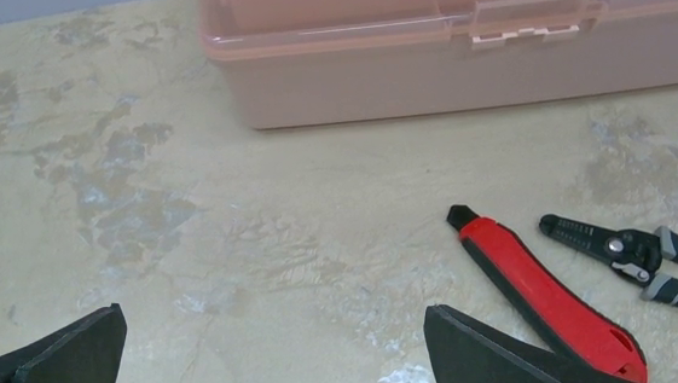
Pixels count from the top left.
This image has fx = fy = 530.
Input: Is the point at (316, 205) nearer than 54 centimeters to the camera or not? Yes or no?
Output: yes
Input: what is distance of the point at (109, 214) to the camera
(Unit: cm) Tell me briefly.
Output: Approximately 41.1 centimeters.
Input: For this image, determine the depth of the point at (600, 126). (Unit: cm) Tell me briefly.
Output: Maybe 44.3 centimeters.
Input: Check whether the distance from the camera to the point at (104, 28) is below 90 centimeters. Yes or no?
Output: yes
